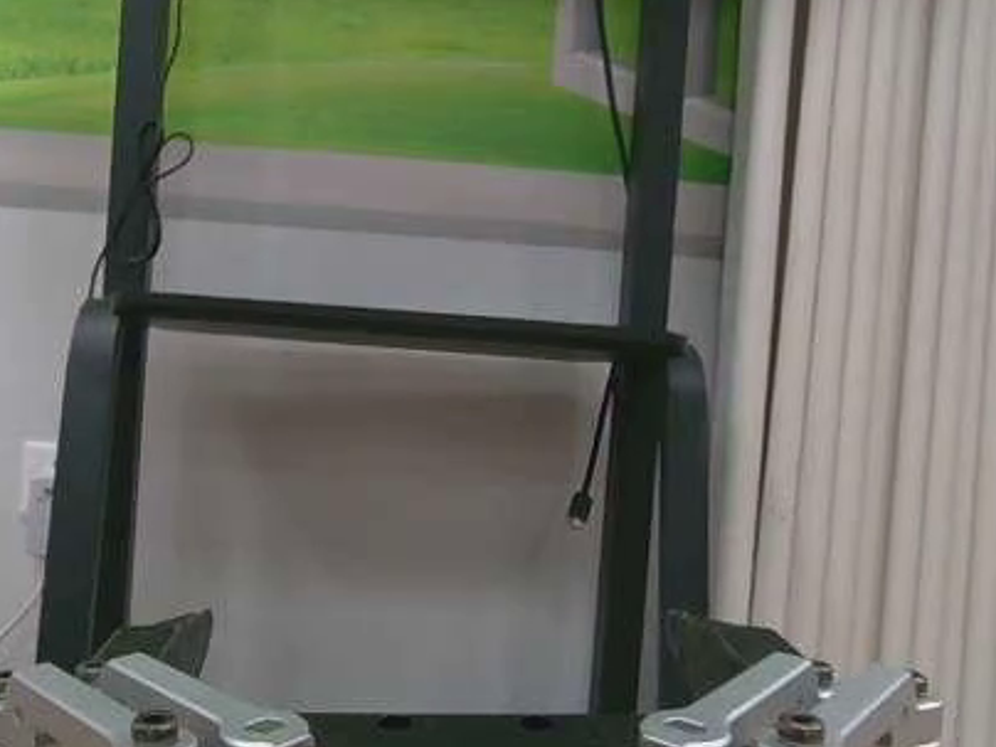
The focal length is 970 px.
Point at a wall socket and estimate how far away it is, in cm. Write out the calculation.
Pixel: (30, 486)
Opposite edges: (31, 555), (40, 442)
Size in the image = √((40 - 31)² + (555 - 442)²) = 113 px
True size ≈ 12.6 cm
Depth = focal length · true size / size in the image = 970 · 12.6 / 113 = 108.2 cm
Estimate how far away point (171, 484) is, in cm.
108.0
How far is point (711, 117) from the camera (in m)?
1.09
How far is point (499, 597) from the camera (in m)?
1.10
